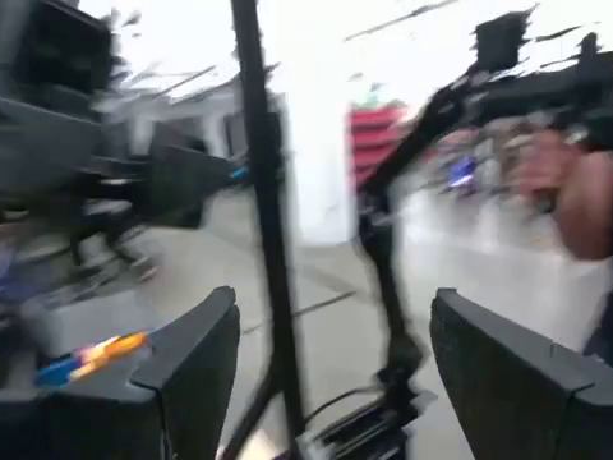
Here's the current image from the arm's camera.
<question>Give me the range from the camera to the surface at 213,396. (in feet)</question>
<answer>0.3</answer>
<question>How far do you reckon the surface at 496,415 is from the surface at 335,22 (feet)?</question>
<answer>14.2</answer>
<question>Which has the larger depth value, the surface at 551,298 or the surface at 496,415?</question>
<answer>surface at 551,298</answer>
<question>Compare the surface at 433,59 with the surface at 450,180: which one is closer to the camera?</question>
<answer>surface at 433,59</answer>
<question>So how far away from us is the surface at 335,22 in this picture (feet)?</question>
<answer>12.8</answer>
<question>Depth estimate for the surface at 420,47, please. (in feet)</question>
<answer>14.2</answer>
